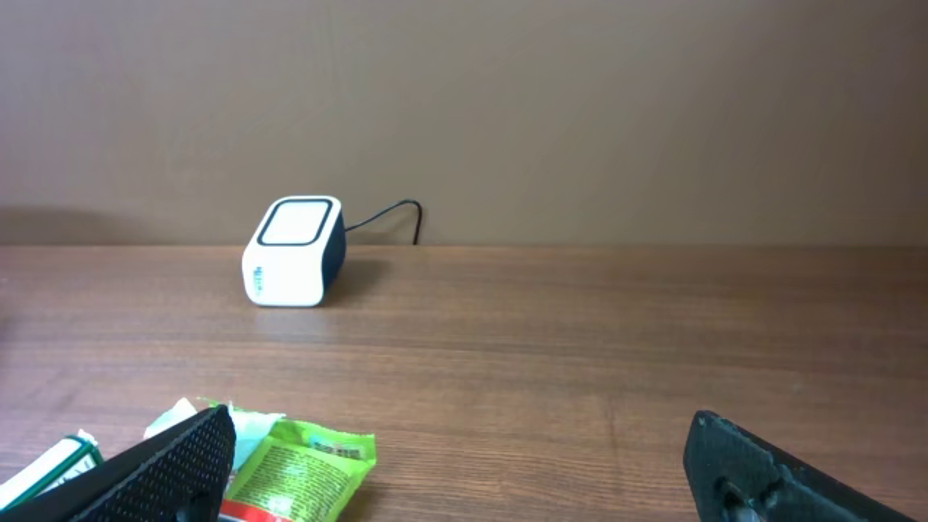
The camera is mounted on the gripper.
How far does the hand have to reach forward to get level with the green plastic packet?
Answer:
0.122 metres.
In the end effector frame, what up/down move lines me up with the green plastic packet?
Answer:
0.148 metres down.
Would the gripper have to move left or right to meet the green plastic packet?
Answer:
Left.
